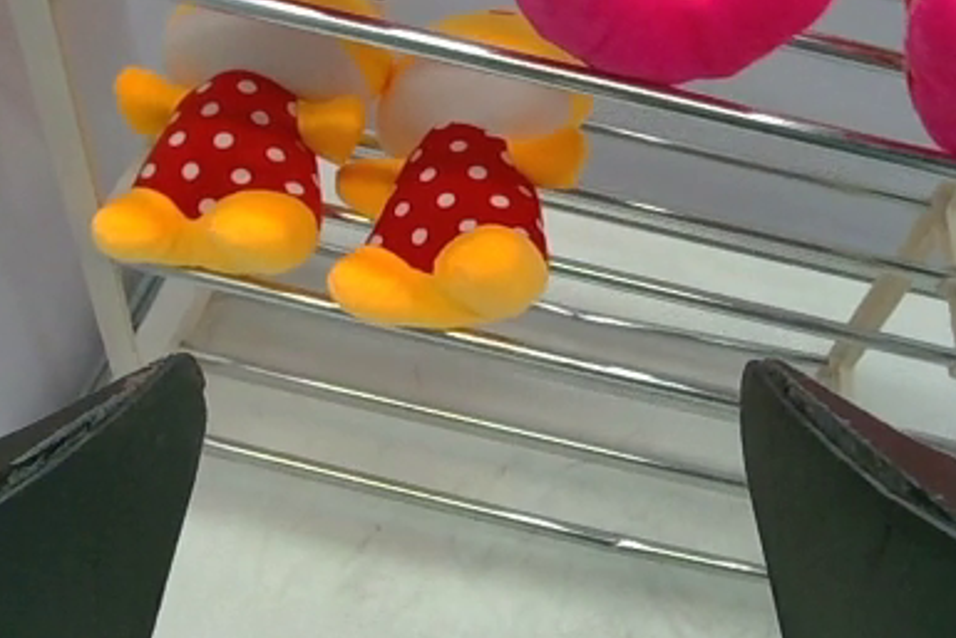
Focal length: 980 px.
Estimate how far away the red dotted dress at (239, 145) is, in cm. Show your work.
Real size: about 6.8 cm
Endpoints: (155, 145), (304, 145)
Apparent size = 304 - 155 = 149 px
Distance = focal length * real size / apparent size = 980 * 6.8 / 149 = 44.7 cm
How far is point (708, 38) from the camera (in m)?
0.32
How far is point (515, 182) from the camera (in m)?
0.45
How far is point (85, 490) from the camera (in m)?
0.11
